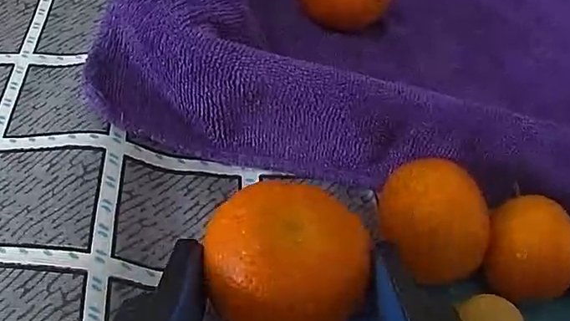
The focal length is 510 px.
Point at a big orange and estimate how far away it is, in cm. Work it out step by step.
Pixel: (287, 253)
Edge pixels: (204, 264), (369, 264)
Apparent span = 369 - 204 = 165 px
Real span ≈ 3.7 cm
Depth = focal length × real span / apparent span = 510 × 3.7 / 165 = 11.4 cm
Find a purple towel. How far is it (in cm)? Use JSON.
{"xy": [510, 53], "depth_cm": 22.4}
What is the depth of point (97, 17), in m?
0.189
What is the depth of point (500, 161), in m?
0.147
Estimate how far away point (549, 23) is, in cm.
25.5
